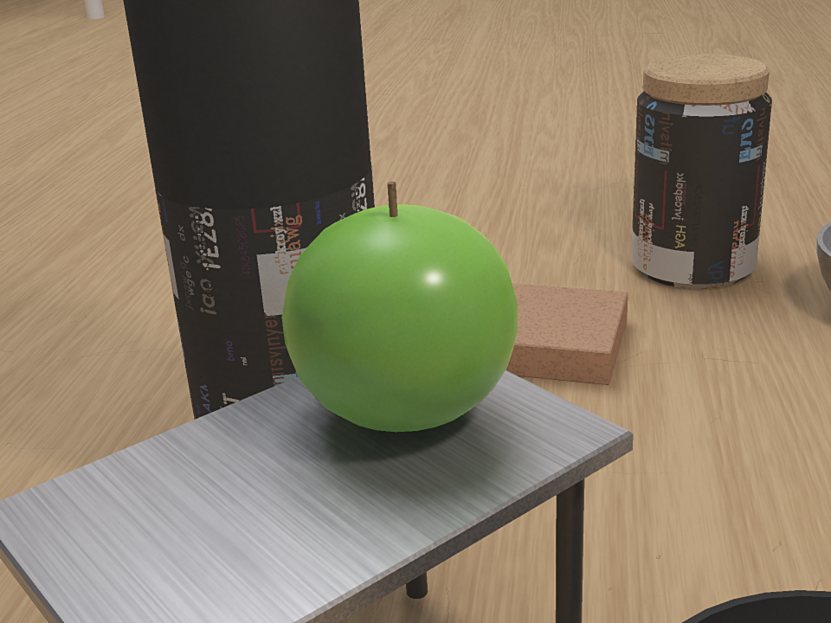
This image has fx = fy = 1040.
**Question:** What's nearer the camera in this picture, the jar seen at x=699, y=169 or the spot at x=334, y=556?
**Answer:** the spot at x=334, y=556

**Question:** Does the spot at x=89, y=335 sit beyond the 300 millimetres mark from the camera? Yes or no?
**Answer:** yes

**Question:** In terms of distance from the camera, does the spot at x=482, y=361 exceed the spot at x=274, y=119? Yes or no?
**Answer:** no

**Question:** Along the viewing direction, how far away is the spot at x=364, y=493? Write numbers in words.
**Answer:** two hundred ninety-six millimetres

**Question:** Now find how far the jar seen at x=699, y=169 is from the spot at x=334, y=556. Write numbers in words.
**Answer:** four hundred thirty millimetres

